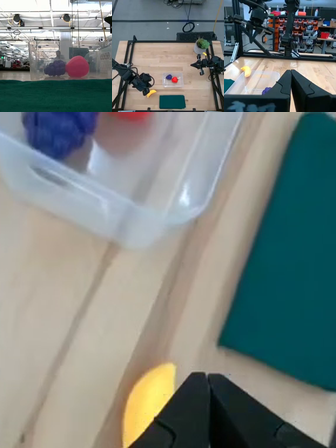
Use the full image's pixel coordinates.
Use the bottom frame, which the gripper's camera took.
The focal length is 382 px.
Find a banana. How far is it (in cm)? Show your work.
Pixel: (147, 406)
Edge pixels: (122, 431), (172, 364)
Size in pixels = sqrt((172 - 122)**2 + (431 - 364)**2) = 84 px
Actual size ~ 5.7 cm
Distance from the camera = focal length * actual size / size in pixels = 382 * 5.7 / 84 = 25.9 cm
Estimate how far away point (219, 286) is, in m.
0.311
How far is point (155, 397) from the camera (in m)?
0.259
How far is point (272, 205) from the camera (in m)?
0.329
